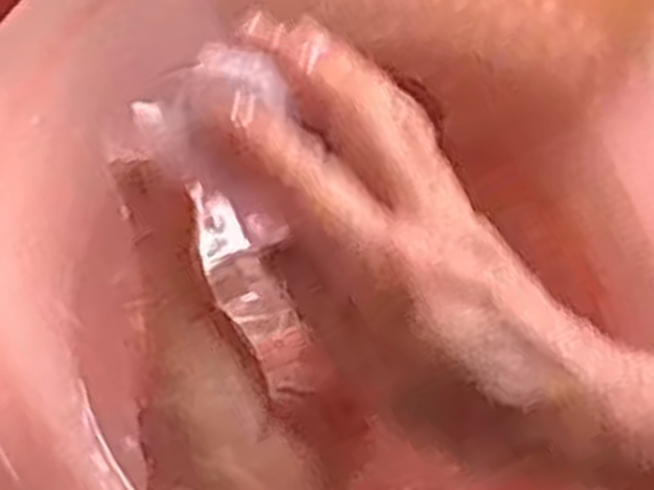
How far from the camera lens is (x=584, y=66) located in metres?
0.48

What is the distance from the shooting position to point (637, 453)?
287mm

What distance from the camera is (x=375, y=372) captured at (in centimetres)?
29.8

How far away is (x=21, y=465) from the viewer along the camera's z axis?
1.227ft

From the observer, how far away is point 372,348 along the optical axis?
29.7cm

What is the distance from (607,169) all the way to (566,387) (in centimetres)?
23.2

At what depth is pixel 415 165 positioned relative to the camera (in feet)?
1.04

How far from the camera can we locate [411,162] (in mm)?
317

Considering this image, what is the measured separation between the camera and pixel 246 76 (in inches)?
12.74

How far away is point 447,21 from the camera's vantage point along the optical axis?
19.91 inches

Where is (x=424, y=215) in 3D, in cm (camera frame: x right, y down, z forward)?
(2.7, -0.8, 30.5)

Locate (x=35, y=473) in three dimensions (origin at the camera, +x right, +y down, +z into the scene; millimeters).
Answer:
(-100, 79, 377)

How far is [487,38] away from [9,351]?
252mm

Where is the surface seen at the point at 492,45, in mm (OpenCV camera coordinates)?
(77, -91, 506)
